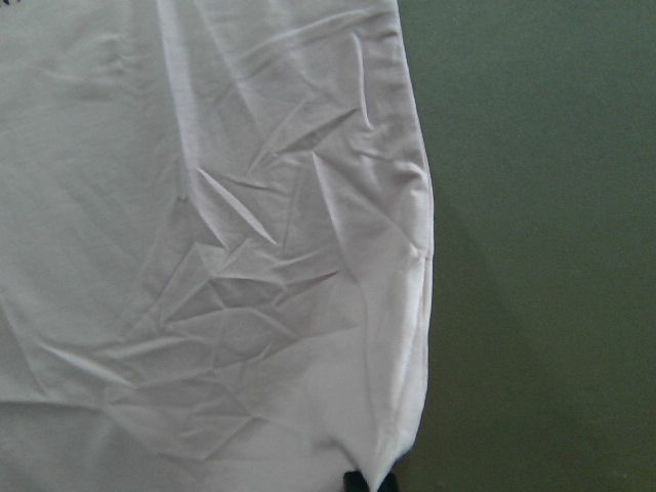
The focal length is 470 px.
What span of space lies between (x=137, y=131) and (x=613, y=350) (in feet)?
0.776

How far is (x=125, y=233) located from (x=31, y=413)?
101mm

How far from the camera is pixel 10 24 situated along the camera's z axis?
0.793ft

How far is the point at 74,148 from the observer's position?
235 mm

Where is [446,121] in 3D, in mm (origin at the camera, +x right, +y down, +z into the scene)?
(52, -55, 212)

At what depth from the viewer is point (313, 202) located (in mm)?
218

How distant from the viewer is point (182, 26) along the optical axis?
227 millimetres

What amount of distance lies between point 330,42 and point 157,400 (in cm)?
18.7

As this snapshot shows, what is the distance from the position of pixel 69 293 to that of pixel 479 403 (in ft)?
0.655

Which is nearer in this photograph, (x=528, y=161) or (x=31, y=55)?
(x=528, y=161)

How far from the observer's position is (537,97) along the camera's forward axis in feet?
0.679

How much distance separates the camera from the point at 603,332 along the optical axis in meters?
0.200

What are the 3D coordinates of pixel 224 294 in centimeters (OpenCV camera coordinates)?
(-4.9, 2.4, 22.2)

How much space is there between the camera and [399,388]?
0.190m

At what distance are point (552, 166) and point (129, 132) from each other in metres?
0.197

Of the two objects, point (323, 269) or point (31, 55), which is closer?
point (323, 269)

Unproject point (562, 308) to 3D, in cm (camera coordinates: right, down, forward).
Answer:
(10.0, 2.7, 20.3)

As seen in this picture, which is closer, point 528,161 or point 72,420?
point 528,161

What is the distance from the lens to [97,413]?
0.748 feet

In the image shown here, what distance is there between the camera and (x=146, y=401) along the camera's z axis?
0.225 m

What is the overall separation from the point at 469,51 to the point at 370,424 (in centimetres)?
16.8
